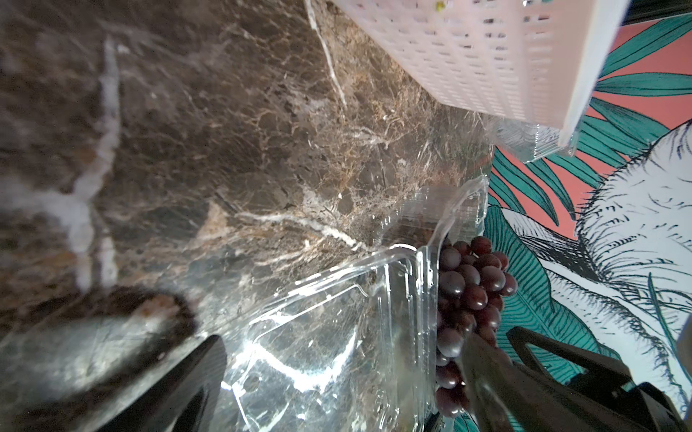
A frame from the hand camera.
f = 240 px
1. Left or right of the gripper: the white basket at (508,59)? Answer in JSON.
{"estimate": "right"}
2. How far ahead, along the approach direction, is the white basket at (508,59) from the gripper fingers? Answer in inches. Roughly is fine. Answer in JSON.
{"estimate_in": 2}
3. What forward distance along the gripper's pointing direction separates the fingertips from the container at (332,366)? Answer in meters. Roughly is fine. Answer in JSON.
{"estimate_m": 0.05}
